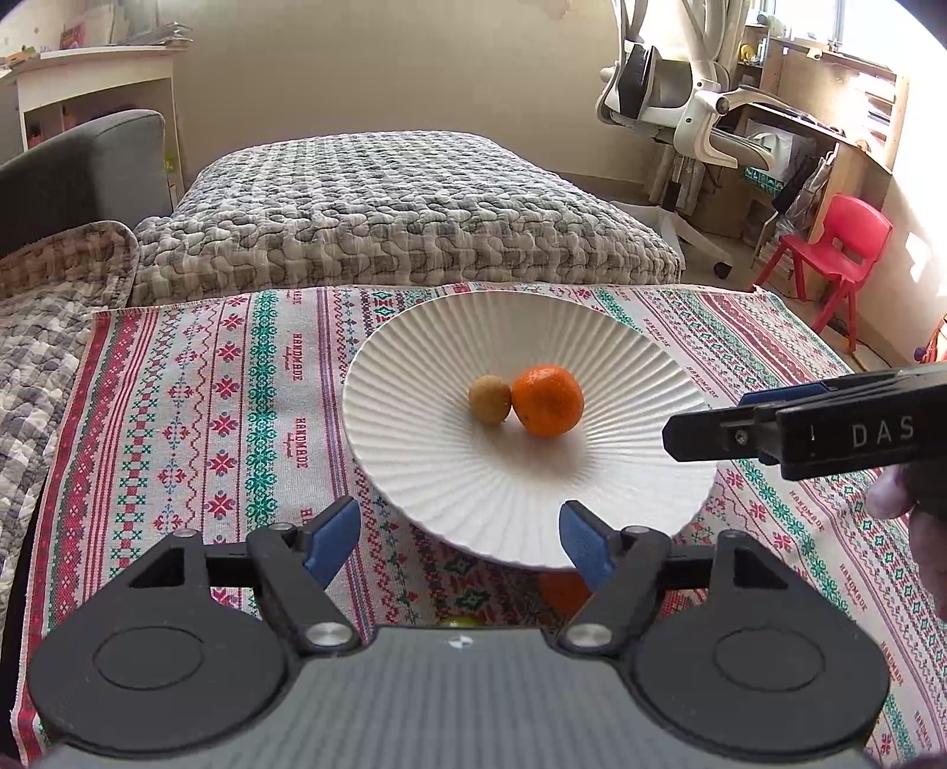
Let me know whether the small brown fruit near <488, 396> exceeds 60 millimeters in width. Answer: no
I'm about to grab the orange-yellow fruit near <547, 393>. How wide is it? Use mm. Just the number. Answer: 39
What's the depth to the white ribbed plate? Use mm. Just the number. Answer: 221
